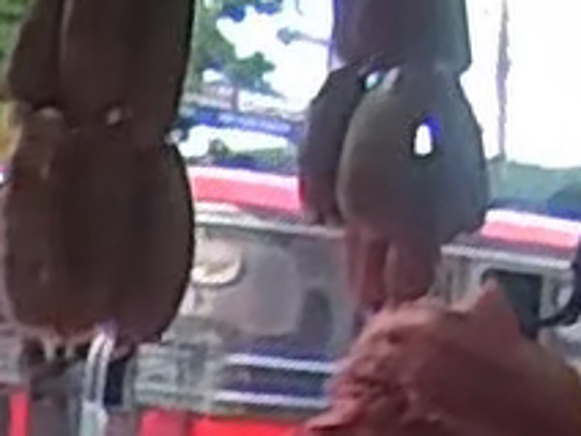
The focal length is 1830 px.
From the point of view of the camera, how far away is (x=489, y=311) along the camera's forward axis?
92.2 cm

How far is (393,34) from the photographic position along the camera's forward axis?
873 millimetres

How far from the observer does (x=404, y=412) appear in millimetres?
930

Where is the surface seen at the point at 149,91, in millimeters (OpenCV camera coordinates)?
(-61, -54, 786)

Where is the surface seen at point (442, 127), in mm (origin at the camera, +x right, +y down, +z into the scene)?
(72, -43, 890)

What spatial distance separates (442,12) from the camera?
888 millimetres

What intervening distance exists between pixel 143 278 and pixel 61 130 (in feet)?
0.249

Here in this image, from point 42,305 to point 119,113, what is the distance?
0.088 m

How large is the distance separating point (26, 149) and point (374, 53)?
0.189m

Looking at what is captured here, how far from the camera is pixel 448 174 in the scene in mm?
901

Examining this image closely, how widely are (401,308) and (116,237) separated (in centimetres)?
20.8

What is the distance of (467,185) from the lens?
90.8cm

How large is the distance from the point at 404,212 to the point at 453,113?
53 millimetres

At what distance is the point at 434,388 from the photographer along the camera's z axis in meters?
0.925

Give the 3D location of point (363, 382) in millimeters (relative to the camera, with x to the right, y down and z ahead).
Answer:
(37, 85, 952)

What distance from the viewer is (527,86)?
86.11 inches

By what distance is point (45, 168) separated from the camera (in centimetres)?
76.7
